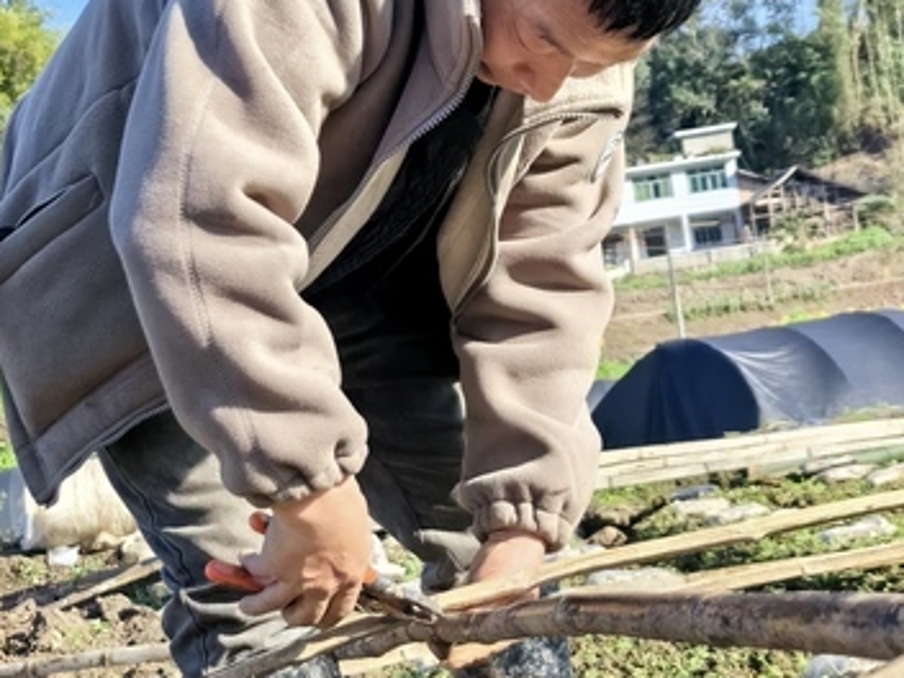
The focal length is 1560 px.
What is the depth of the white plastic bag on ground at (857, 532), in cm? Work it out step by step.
Endpoints: (820, 545), (893, 524)
Physical size ≈ 21.5 cm
Apparent size = sqrt((893 - 820)^2 + (545 - 524)^2) = 76 px
Depth = focal length * physical size / apparent size = 1560 * 21.5 / 76 = 441.3 cm
